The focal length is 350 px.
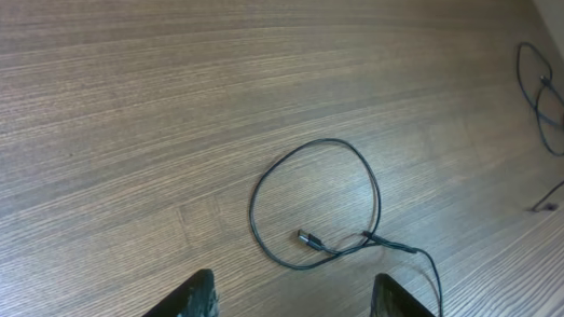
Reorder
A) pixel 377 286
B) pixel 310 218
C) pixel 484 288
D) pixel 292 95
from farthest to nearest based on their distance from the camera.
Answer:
pixel 484 288 → pixel 292 95 → pixel 310 218 → pixel 377 286

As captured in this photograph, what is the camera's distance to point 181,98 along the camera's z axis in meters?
0.380

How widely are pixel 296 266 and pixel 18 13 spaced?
366 millimetres

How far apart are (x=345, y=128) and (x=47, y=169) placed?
0.328 metres

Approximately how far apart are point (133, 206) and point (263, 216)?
0.129 meters

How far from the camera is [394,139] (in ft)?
1.616

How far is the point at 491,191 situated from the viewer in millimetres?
550

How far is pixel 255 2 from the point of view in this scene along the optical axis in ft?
1.516

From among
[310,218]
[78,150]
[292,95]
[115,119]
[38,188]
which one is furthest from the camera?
[292,95]

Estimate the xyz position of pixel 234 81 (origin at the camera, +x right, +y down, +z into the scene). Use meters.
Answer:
(-0.055, -0.090, 0.414)

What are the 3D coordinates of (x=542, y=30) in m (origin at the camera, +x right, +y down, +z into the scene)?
(0.631, -0.309, 0.813)

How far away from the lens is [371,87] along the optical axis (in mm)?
504

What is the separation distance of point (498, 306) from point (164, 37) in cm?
57.0

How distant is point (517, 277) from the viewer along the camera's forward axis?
516mm

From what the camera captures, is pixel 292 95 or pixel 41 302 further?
pixel 292 95

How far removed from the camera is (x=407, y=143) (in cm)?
50.1

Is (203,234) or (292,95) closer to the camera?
(203,234)

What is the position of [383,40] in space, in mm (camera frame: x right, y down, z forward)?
(161, -187, 548)

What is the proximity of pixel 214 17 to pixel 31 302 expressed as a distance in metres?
0.340

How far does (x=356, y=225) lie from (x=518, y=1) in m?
0.755

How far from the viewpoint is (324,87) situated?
1.532 ft

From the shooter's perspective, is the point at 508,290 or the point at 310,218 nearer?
the point at 310,218

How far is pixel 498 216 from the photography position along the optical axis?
540 mm
